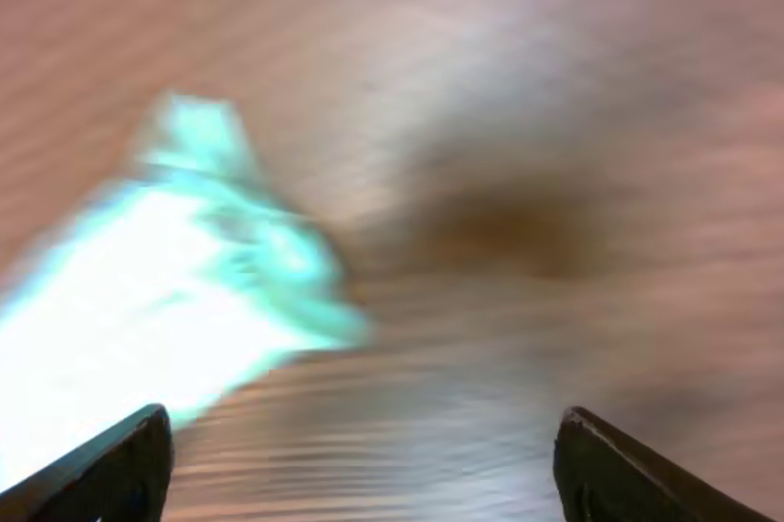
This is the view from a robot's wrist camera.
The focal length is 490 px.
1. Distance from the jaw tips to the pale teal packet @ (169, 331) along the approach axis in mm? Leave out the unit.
66
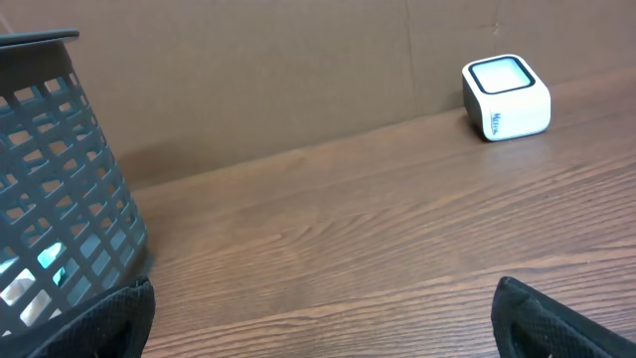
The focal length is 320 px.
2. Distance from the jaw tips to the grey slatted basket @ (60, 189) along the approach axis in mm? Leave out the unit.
179
